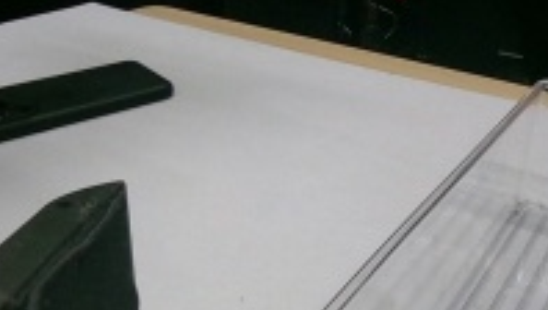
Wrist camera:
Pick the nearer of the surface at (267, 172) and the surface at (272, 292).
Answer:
surface at (272, 292)
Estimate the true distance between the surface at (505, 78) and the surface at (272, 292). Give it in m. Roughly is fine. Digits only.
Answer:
1.9
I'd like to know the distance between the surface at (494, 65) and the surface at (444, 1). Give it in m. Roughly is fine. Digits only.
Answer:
0.3
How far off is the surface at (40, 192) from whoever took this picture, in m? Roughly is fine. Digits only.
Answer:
0.4
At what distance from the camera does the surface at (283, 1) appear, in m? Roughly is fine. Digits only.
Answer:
1.7
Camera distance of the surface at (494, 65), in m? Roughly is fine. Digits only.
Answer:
2.0
